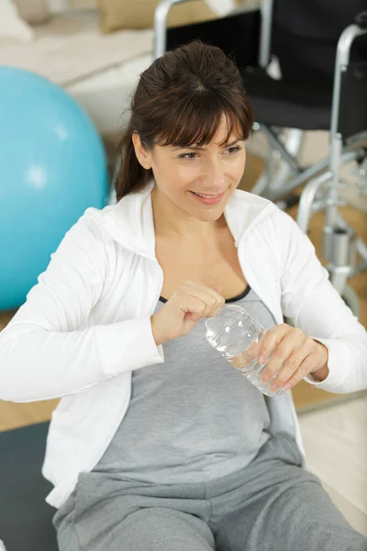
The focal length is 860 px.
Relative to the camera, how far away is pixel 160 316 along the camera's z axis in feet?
4.10

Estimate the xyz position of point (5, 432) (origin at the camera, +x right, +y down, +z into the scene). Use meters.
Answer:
(-0.44, 0.38, 2.10)

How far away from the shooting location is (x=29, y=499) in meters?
1.80

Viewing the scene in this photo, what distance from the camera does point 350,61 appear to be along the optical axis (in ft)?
9.66

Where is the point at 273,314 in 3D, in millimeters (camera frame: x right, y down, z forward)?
(154, 67, 1461)

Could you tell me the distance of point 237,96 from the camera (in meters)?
1.29

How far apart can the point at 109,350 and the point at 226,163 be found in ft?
1.10

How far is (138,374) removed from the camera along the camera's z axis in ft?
4.64

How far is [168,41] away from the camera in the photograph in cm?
286

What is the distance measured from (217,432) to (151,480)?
13 centimetres

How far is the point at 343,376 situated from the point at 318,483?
0.22 metres

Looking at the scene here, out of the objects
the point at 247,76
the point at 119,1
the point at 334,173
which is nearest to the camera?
the point at 334,173

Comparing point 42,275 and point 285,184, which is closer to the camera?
point 42,275

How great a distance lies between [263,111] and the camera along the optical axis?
280 cm

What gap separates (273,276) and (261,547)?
446 mm

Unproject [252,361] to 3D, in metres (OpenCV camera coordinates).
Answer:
(0.11, 0.13, 1.34)

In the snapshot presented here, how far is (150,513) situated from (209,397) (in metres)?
0.21

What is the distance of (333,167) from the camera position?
8.40ft

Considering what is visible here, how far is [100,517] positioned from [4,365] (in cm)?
29

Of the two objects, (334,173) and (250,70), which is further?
(250,70)

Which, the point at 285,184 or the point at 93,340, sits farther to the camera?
the point at 285,184

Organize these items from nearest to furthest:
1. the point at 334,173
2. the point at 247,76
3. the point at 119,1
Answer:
the point at 334,173, the point at 247,76, the point at 119,1

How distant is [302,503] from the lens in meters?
1.37
